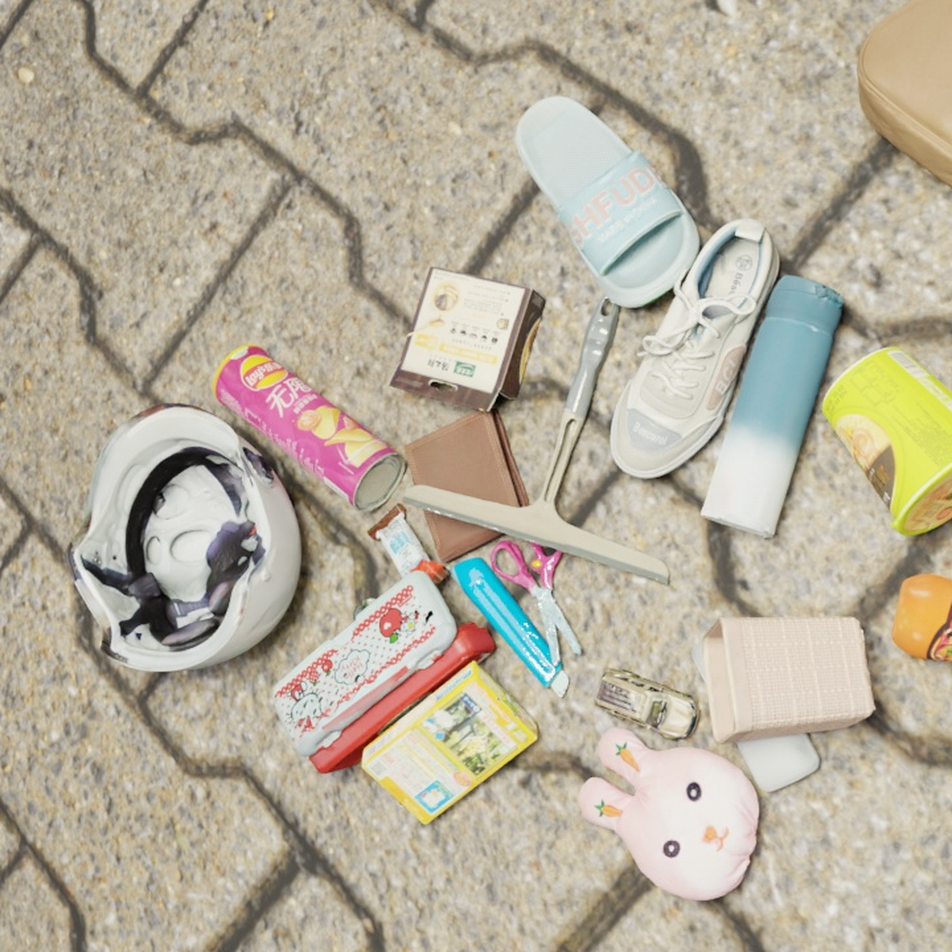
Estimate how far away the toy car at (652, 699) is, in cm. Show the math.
Edges: (599, 683), (696, 723)
Actual size across the line of sight ≈ 9.1 cm
Size in the image = √((696 − 599)² + (723 − 683)²) = 105 px
Focal length ≈ 1210 px
Distance = focal length × actual size / size in the image = 1210 × 9.1 / 105 = 104.9 cm
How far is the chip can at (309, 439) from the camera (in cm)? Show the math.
Edges: (222, 361), (395, 496)
Actual size across the line of sight ≈ 21.9 cm
Size in the image = √((395 − 222)² + (496 − 361)²) = 219 px
Distance = focal length × actual size / size in the image = 1210 × 21.9 / 219 = 121.0 cm
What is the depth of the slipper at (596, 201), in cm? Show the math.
Edges: (551, 96), (668, 291)
Actual size across the line of sight ≈ 20.8 cm
Size in the image = √((668 − 551)² + (291 − 96)²) = 227 px
Distance = focal length × actual size / size in the image = 1210 × 20.8 / 227 = 110.9 cm
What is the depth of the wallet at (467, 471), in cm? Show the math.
Edges: (436, 430), (490, 541)
Actual size across the line of sight ≈ 11.8 cm
Size in the image = √((490 − 436)² + (541 − 430)²) = 123 px
Distance = focal length × actual size / size in the image = 1210 × 11.8 / 123 = 116.1 cm
